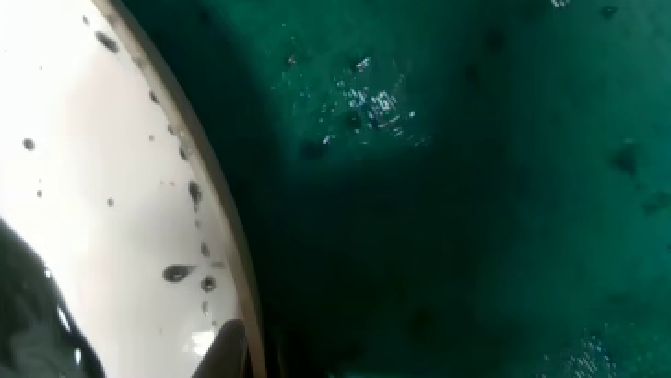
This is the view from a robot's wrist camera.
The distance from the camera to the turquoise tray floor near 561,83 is 78 mm.
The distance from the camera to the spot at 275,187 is 91 mm.
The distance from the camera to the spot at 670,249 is 81 mm.
